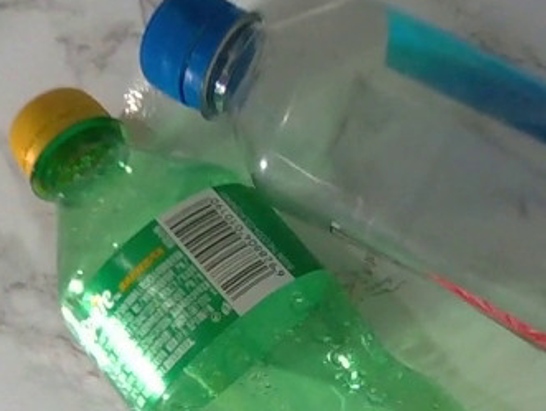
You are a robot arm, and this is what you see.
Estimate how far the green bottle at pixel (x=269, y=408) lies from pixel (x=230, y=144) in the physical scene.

9.3 cm

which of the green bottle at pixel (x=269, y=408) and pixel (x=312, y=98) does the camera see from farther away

pixel (x=312, y=98)

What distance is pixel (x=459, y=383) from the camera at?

18.4 cm

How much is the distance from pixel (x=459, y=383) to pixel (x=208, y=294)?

8.5 cm

